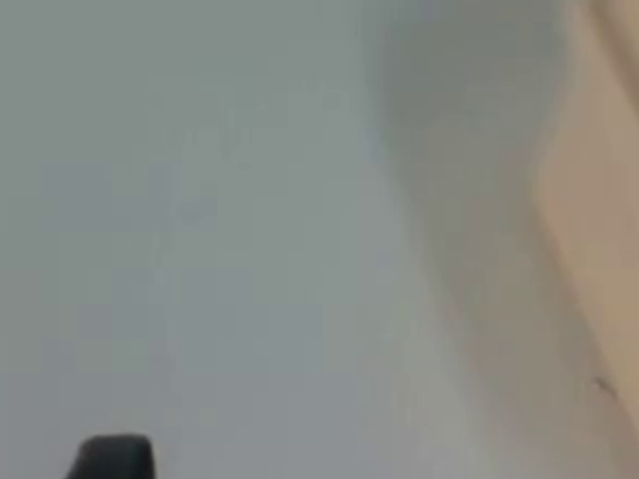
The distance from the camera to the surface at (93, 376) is 48.8 cm.
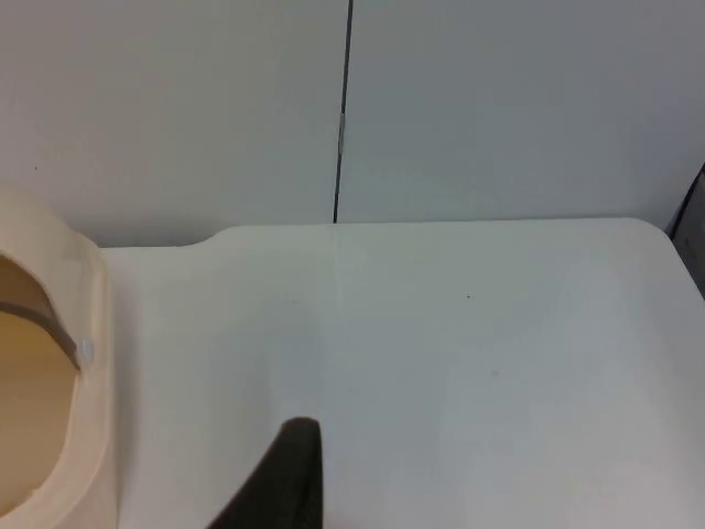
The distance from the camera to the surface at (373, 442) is 56.4 cm.
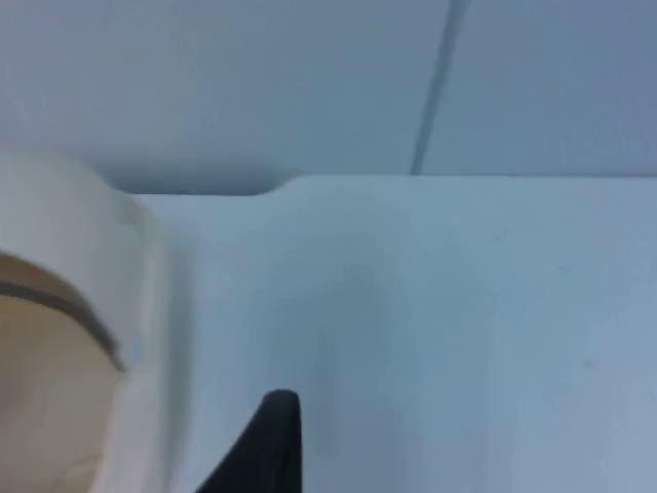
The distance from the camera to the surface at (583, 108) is 54.4 cm.
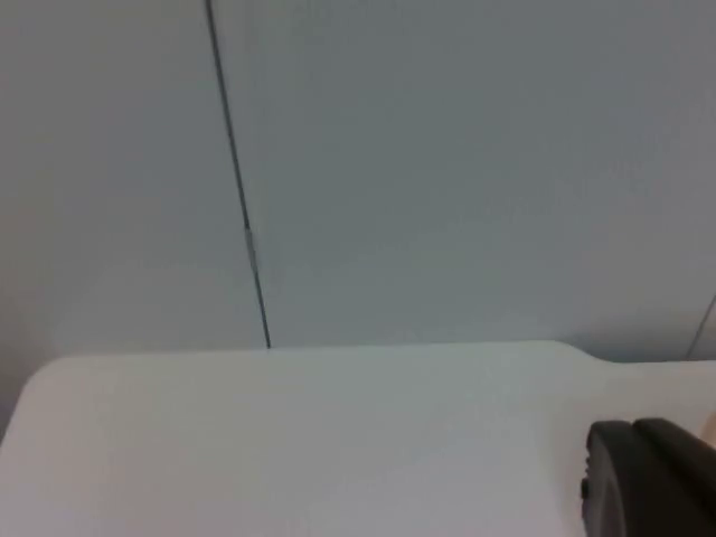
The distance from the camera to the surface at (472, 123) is 46.0 cm.
